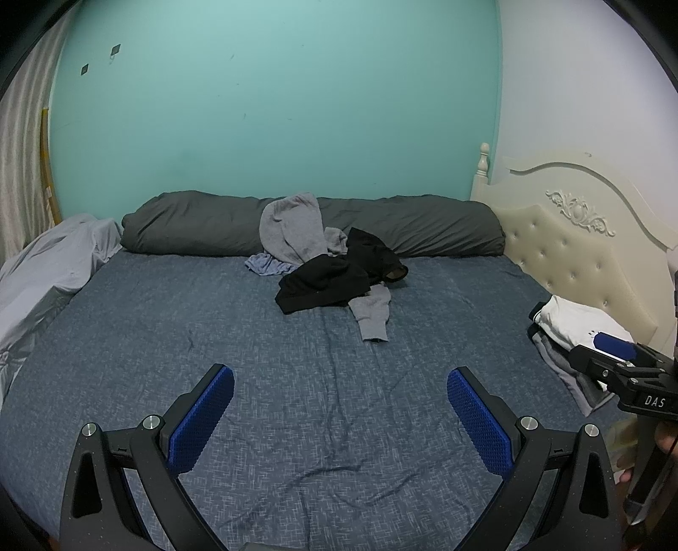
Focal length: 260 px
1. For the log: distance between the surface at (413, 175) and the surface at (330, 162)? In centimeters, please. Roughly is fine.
About 45 centimeters
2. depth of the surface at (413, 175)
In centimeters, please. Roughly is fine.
About 127 centimeters
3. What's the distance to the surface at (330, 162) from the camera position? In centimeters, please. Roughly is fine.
About 119 centimeters
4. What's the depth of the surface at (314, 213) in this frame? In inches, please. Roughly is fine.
About 40 inches
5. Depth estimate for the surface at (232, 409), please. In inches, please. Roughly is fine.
About 18 inches
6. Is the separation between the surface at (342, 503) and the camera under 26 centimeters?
No
